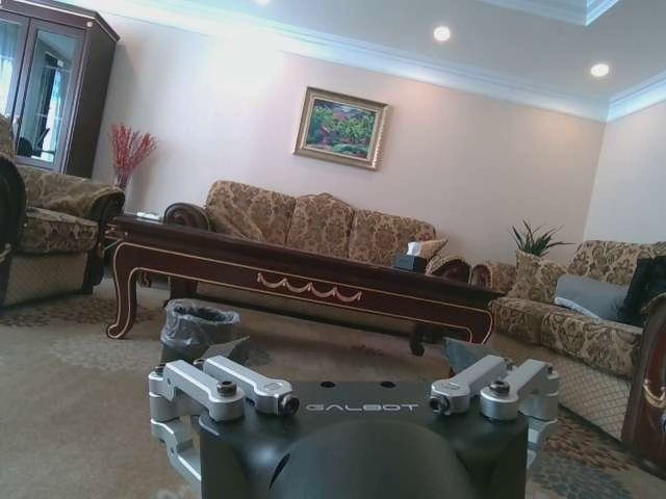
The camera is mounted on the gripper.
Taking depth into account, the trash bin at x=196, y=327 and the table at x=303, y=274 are 0.6 meters apart.
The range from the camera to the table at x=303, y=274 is 1.8 meters.
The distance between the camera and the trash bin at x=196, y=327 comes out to 1.2 meters.
